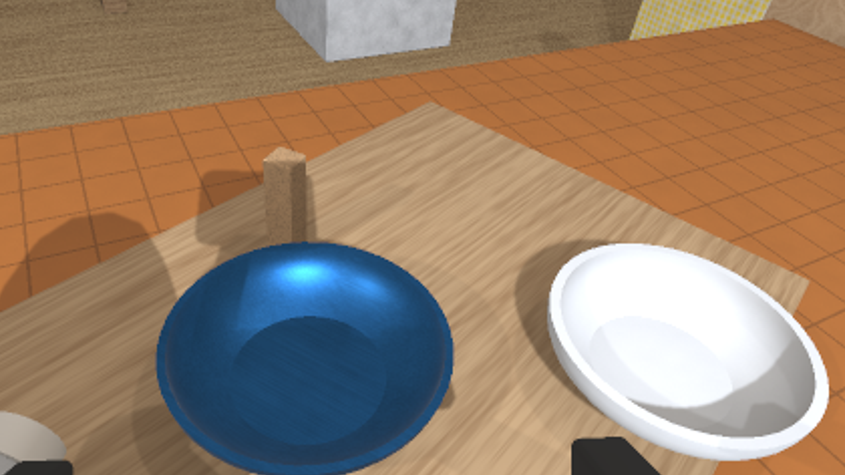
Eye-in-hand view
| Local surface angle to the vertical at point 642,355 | 90° |
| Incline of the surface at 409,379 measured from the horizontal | 37° |
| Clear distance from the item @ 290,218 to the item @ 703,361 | 5.3 inches |
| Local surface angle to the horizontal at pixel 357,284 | 46° |
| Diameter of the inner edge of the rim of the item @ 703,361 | 4.3 inches |
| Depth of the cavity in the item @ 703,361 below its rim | 1.1 inches |
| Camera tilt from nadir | 50° |
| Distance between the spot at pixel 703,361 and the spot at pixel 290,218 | 8.5 inches |
